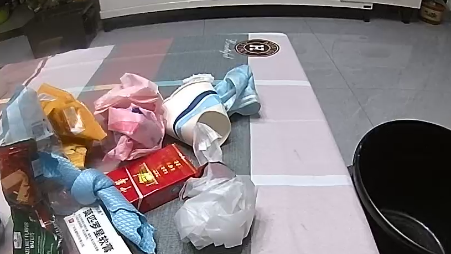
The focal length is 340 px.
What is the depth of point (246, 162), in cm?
38.2
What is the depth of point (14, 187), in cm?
24.4
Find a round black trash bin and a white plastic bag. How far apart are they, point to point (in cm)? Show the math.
Round black trash bin: pixel (440, 206), depth ≈ 47.1 cm
White plastic bag: pixel (216, 213), depth ≈ 26.7 cm
Difference across the image ≈ 32.4 cm
Depth difference = 47.1 - 26.7 = 20.4 cm
Straight-line distance = sqrt(difference across the image^2 + depth difference^2) = sqrt(32.4^2 + 20.4^2) = 38.3 cm
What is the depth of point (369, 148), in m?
0.41
